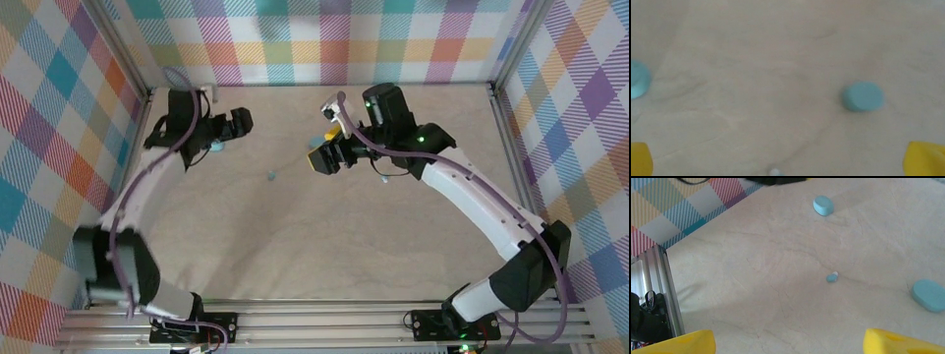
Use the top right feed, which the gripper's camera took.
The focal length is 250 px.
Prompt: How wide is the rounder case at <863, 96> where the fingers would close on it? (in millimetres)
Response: Approximately 44 millimetres.

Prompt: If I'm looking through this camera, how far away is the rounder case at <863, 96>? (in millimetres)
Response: It's 357 millimetres away.

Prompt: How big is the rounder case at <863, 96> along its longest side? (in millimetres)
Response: It's about 64 millimetres long.

